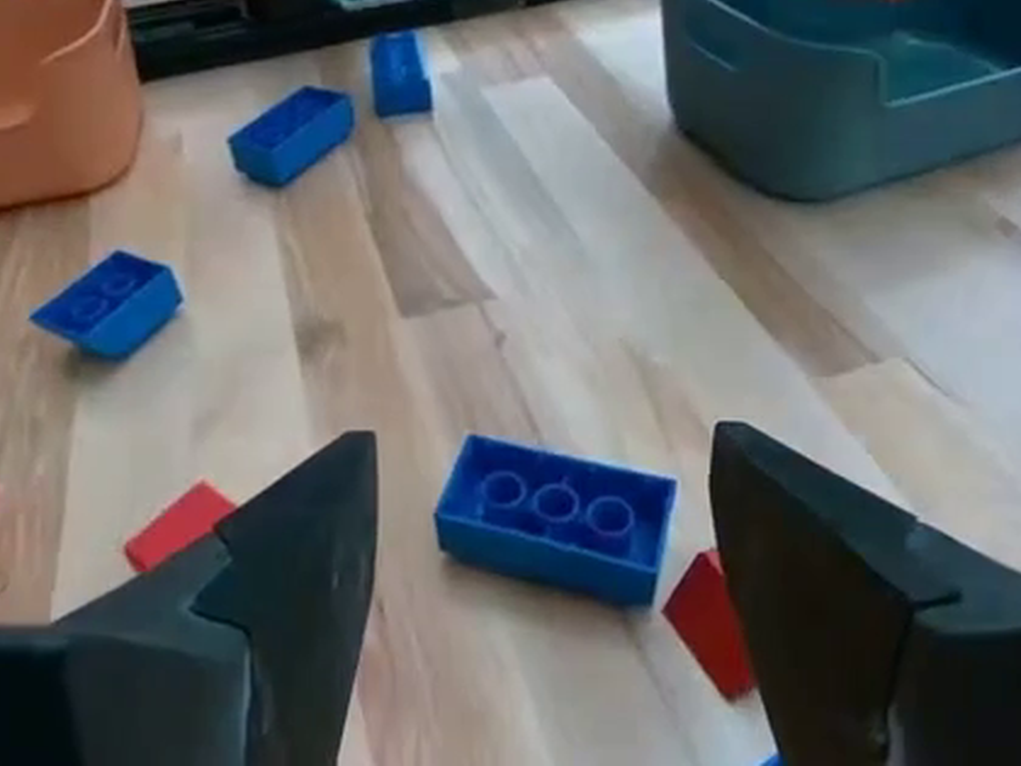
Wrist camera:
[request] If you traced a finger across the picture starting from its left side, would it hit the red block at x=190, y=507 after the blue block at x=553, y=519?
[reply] No.
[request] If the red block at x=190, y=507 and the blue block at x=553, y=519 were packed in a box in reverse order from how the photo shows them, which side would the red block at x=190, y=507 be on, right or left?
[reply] Right.
